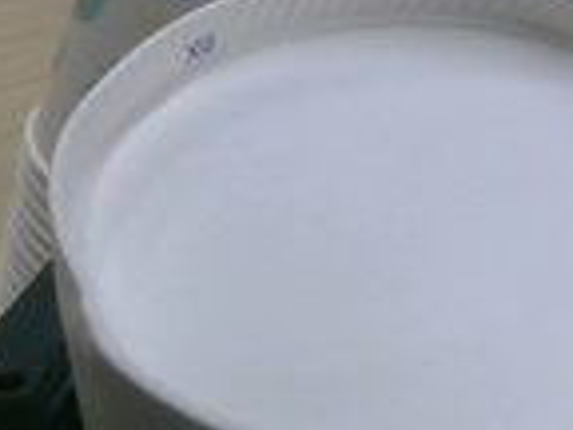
Does this frame include the cup? Answer yes or no.
yes

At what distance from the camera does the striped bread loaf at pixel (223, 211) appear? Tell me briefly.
This photo doesn't show any striped bread loaf.

